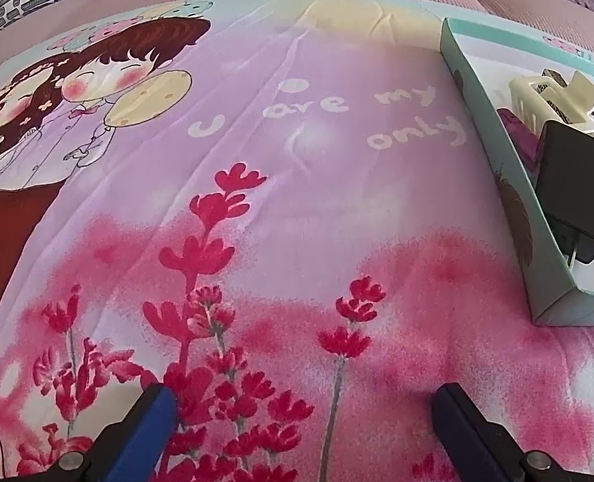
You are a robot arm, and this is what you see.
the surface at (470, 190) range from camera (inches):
6.1
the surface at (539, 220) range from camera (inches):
4.4
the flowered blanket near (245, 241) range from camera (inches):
5.6
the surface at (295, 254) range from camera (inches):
5.4
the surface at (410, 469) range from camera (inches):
3.5
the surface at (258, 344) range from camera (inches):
4.6
